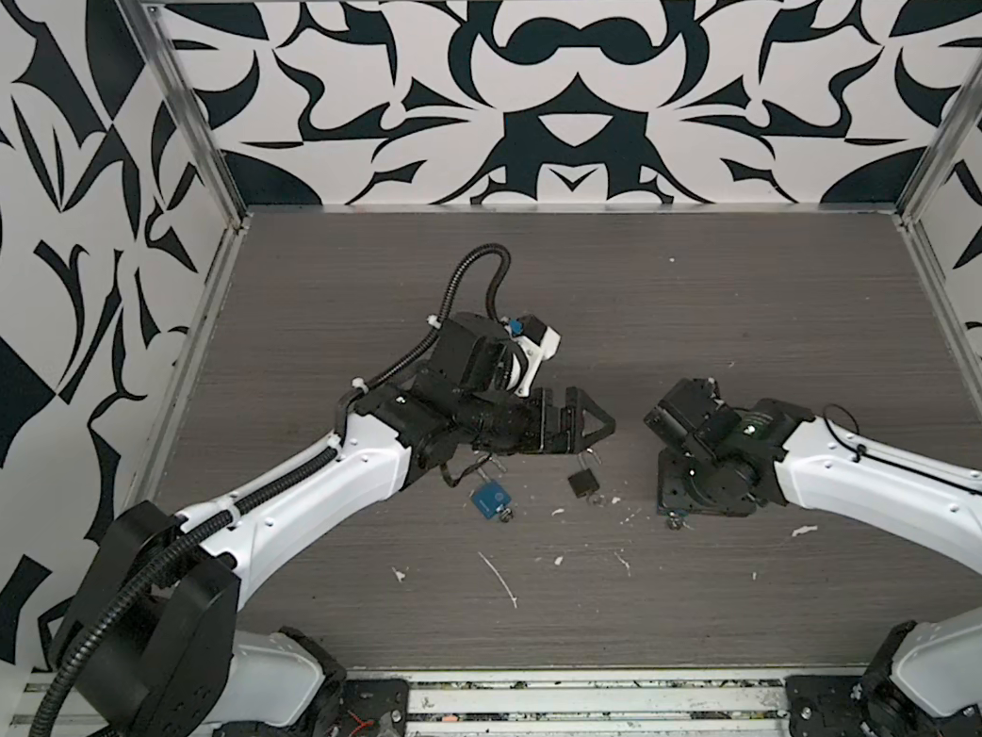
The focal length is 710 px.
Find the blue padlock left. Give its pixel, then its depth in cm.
(490, 499), 90.3 cm
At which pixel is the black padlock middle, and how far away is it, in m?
(583, 482), 0.926 m
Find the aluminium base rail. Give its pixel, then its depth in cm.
(453, 717), 76.7 cm
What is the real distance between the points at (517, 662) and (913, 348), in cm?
72.4
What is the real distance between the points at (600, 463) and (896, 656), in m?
0.397
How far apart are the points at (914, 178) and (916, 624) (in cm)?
81.4
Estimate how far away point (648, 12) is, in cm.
101.0
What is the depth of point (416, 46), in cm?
104.7
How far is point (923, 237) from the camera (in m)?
1.281
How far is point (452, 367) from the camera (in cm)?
65.4
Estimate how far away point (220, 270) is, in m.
1.225
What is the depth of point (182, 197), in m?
1.135
